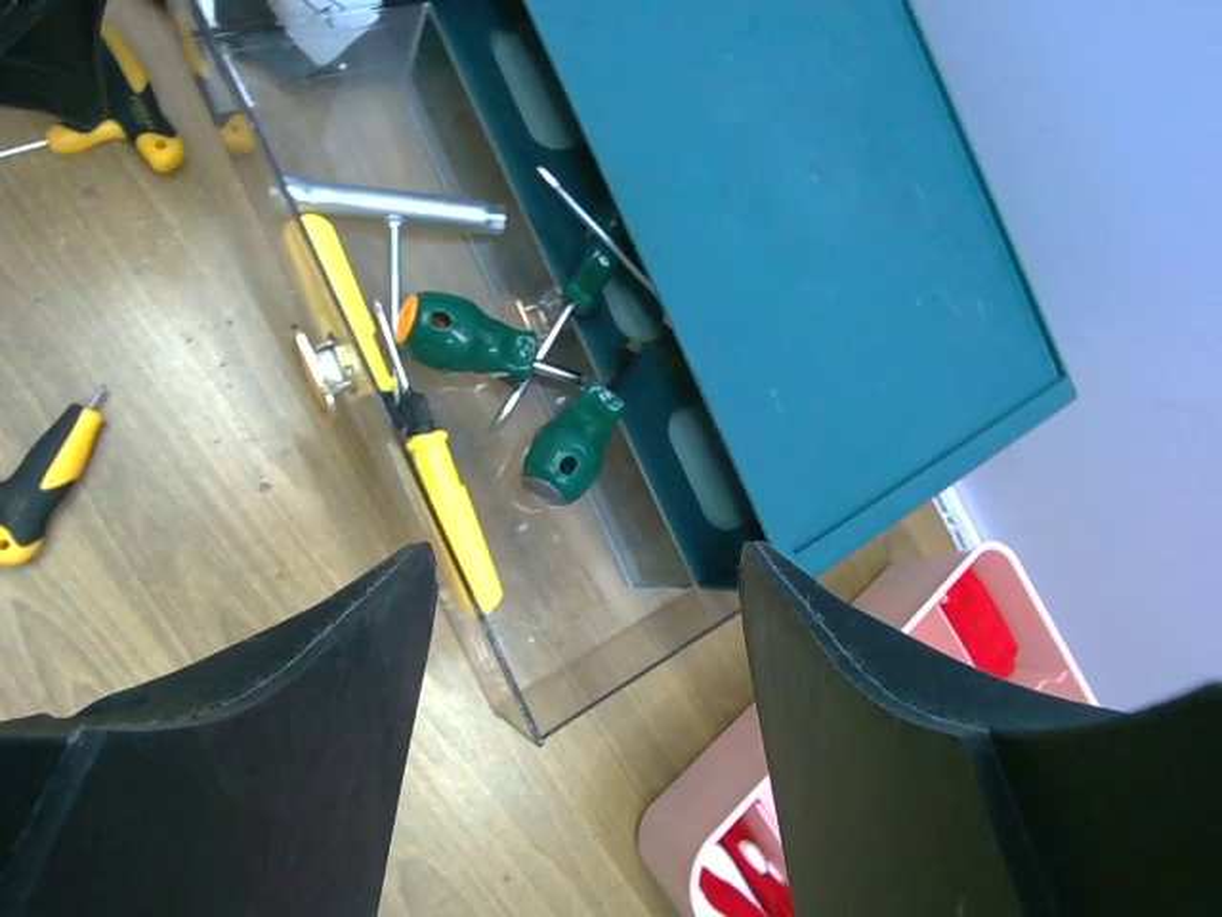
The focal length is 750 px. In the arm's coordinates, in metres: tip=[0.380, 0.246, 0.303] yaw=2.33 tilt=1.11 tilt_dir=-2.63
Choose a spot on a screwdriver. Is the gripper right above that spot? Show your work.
Screwdriver: at (52, 467)
Spot straight below the gripper: (376, 587)
Offset right in the picture ≈ -0.147 m
Offset up in the picture ≈ 0.054 m
Picture right, in the arm's axes = (cos(yaw), sin(yaw)) = (cos(2.33), sin(2.33)) = (-0.688, 0.725)
Picture up, in the arm's axes = (-sin(yaw), cos(yaw)) = (-0.725, -0.688)
Move = offset right × picture right + offset up × picture up = -0.147 × (-0.688, 0.725) + 0.054 × (-0.725, -0.688) = (0.062, -0.144) m
Goal = tip + move = (0.380, 0.246) + (0.062, -0.144) = (0.442, 0.102) m
Length of the move = √(0.062² + (-0.144)²) = 0.157 m
Lined up (within 0.02 m)? 0.157 ≥ 0.02, so no
